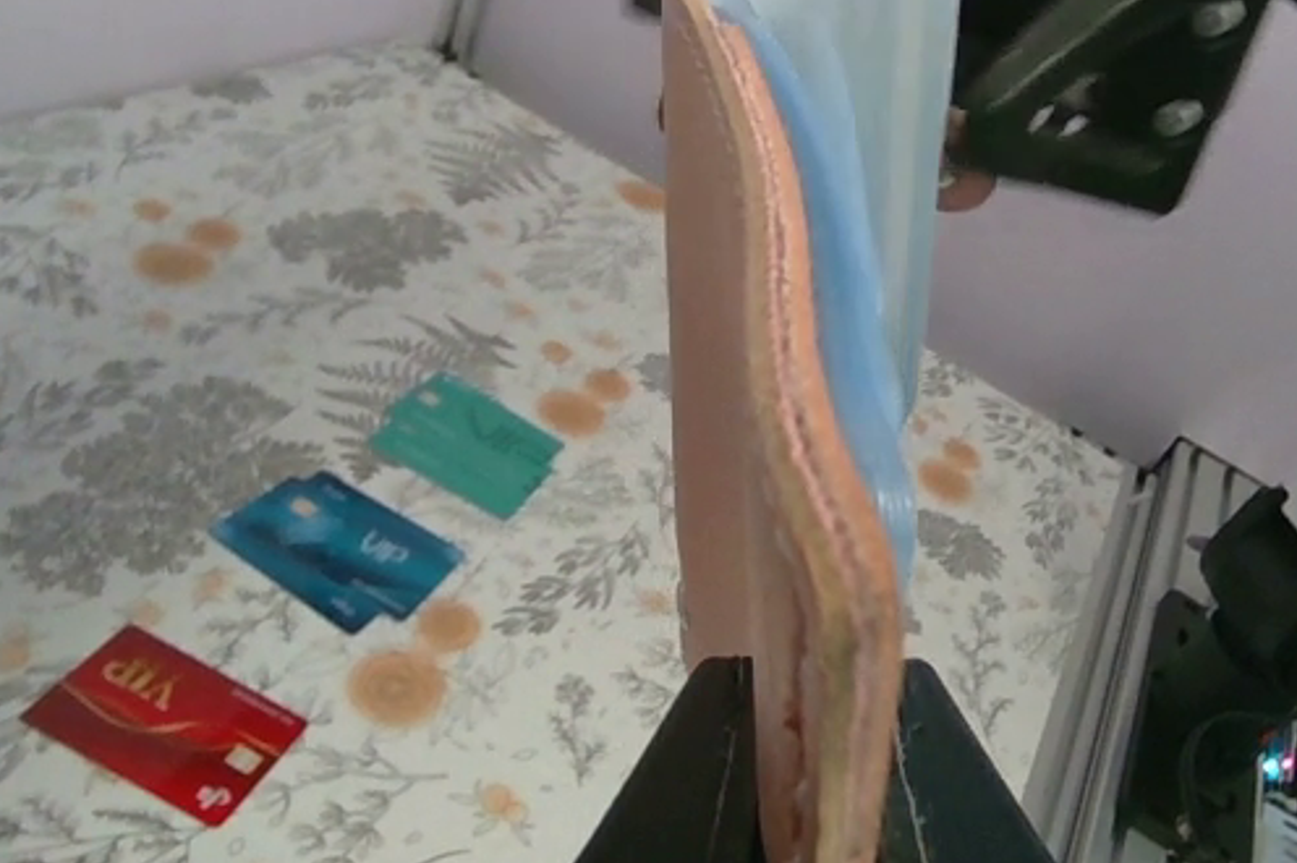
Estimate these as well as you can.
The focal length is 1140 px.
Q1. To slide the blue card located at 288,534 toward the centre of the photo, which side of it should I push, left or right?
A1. left

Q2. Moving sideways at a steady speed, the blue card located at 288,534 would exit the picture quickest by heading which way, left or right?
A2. left

